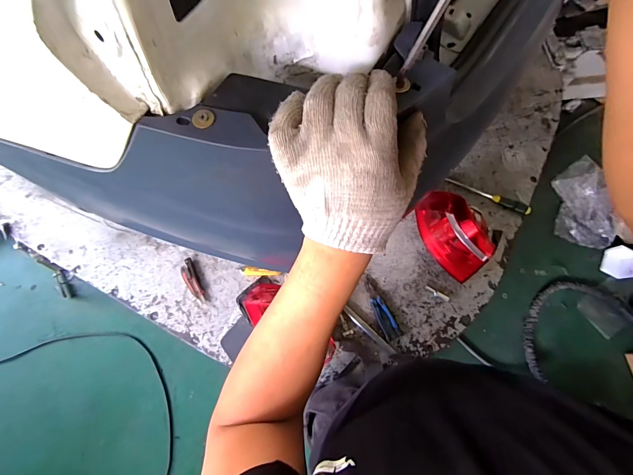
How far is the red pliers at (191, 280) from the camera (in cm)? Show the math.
Edge pixels: (186, 258), (203, 302)
Physical size across the line of sight ~ 15.0 cm
Apparent size = sqrt((203 - 186)**2 + (302 - 258)**2) = 47 px
Focal length ~ 320 px
Depth = focal length * physical size / apparent size = 320 * 15.0 / 47 = 102.1 cm
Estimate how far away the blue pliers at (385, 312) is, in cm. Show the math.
Edge pixels: (365, 276), (396, 339)
Physical size across the line of sight ~ 21.7 cm
Apparent size = sqrt((396 - 365)**2 + (339 - 276)**2) = 70 px
Depth = focal length * physical size / apparent size = 320 * 21.7 / 70 = 99.2 cm
